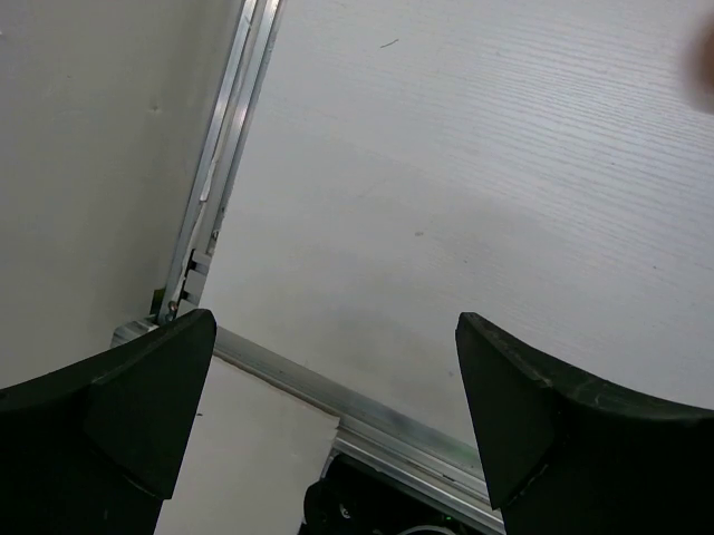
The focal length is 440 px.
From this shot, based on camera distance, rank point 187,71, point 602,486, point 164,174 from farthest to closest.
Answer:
point 164,174, point 187,71, point 602,486

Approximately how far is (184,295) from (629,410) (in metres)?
0.39

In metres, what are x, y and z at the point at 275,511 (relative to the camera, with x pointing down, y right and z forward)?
(0.204, -0.063, 0.370)

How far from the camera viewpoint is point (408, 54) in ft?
0.99

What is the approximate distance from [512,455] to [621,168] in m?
0.25

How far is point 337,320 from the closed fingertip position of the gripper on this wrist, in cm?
19.3

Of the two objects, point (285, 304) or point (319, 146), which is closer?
point (319, 146)

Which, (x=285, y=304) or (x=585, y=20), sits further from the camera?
(x=285, y=304)

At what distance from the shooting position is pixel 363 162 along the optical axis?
1.052ft

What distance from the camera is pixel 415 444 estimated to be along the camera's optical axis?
33.9 cm

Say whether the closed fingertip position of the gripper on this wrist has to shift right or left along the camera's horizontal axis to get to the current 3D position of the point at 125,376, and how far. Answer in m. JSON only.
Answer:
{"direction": "left", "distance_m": 0.043}

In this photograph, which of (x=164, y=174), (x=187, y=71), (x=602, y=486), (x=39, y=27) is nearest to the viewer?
(x=602, y=486)

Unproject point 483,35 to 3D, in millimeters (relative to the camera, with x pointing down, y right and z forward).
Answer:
(-157, 89, 287)

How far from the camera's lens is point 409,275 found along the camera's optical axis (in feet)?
1.05

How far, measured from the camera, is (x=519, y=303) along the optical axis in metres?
0.30

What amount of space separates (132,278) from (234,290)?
0.10 m

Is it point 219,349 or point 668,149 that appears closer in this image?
point 668,149

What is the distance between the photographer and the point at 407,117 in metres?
0.31

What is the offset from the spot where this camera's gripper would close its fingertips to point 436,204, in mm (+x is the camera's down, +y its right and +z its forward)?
(-64, 68, 160)

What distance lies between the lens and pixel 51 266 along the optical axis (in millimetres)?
317

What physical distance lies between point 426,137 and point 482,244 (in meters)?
0.08

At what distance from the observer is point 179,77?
0.35 metres

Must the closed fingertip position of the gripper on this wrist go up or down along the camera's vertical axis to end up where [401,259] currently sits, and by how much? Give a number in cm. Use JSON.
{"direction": "up", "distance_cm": 2.6}

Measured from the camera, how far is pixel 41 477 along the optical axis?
6.9cm

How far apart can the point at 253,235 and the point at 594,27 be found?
273 millimetres

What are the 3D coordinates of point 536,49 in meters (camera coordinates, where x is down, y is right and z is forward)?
(-0.143, 0.121, 0.279)

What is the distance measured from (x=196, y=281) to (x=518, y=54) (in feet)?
1.01
